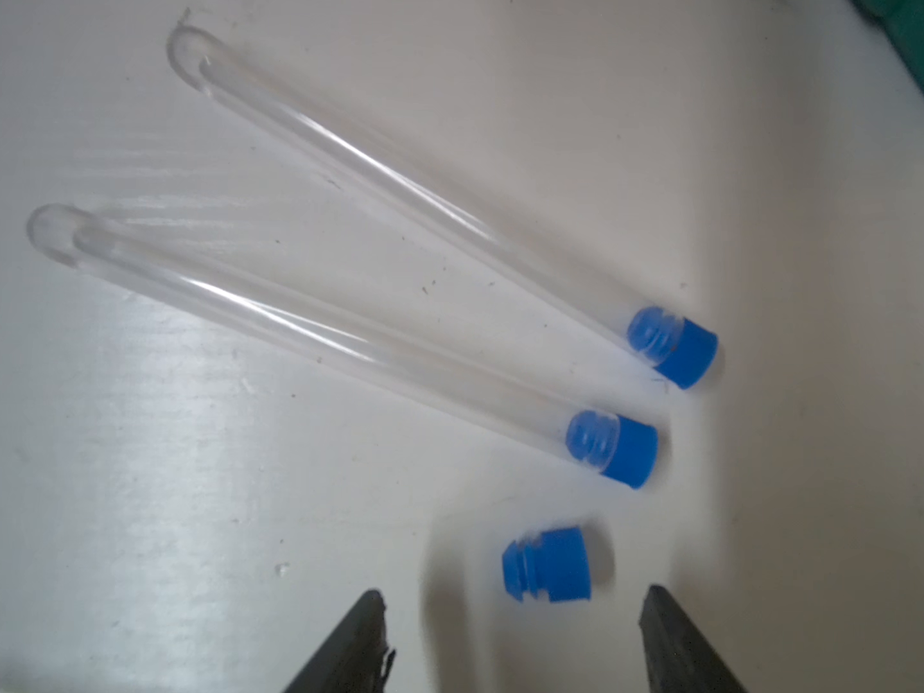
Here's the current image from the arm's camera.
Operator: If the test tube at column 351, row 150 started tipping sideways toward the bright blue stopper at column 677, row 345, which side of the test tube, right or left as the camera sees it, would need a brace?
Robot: right
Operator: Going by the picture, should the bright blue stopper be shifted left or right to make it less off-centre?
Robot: left
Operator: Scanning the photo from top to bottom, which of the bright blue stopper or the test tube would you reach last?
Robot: the bright blue stopper
